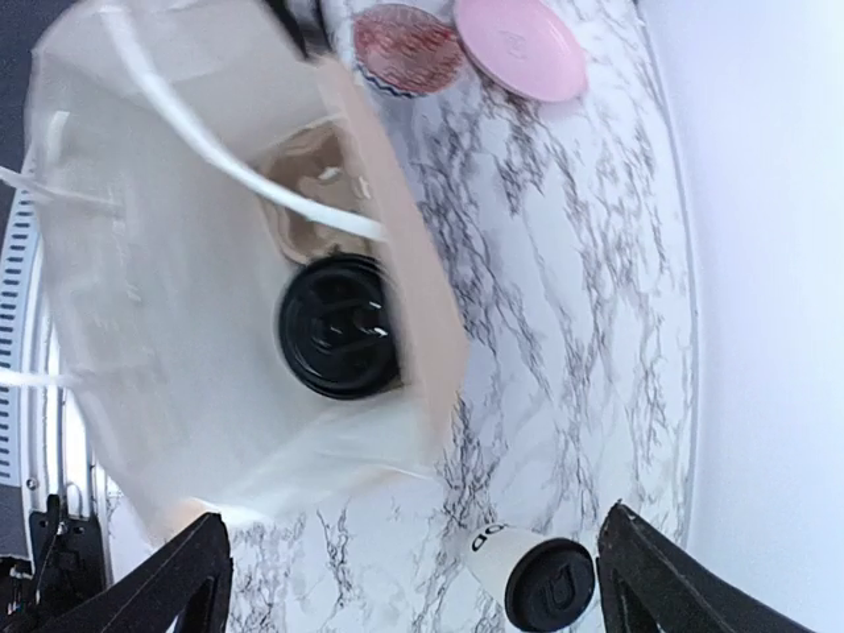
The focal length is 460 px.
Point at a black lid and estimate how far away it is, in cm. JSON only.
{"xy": [335, 332], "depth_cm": 26.8}
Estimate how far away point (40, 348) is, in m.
0.302
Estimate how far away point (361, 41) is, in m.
0.407
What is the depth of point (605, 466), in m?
0.485
